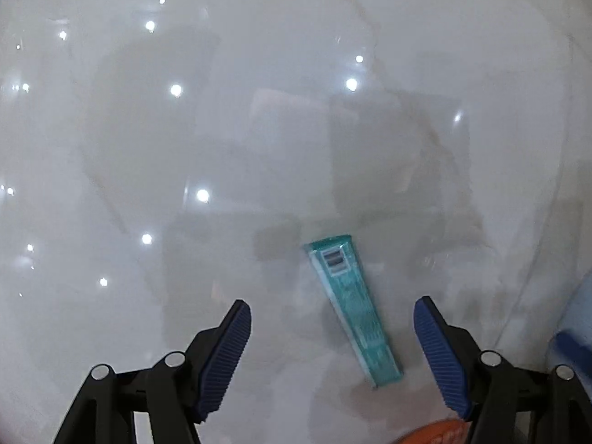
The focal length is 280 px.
Question: What's the depth of the long teal box near (355,308) in this frame?
Answer: 0.191 m

Question: What does the long teal box near (355,308) measure across?
Answer: 0.027 m

